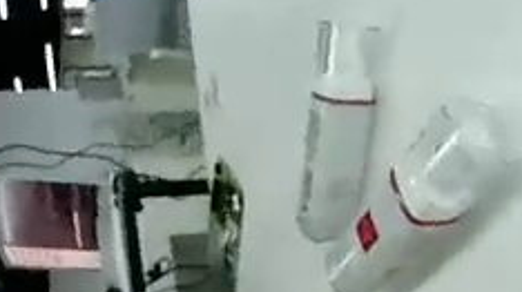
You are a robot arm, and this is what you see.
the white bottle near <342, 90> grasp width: 3.3 cm
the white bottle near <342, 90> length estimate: 11.6 cm
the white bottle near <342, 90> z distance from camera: 23.1 cm
